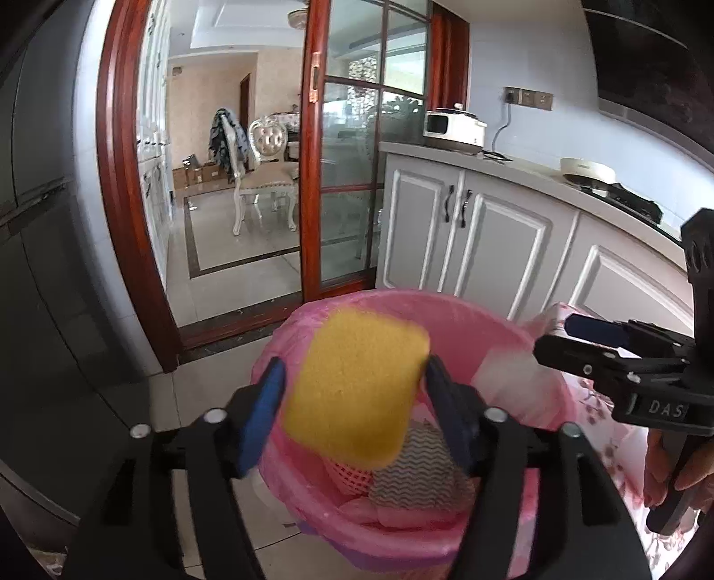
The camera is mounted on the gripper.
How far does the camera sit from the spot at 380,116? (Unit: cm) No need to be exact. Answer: Somewhere near 110 cm.
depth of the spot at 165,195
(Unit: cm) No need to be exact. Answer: 209 cm from the camera.
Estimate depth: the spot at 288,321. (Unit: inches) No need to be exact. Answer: 9 in.
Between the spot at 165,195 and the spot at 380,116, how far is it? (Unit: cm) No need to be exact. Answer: Around 222 cm, point to point.
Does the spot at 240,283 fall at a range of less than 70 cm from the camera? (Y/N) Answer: N
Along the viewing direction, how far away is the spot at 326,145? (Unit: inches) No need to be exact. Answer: It's about 41 in away.
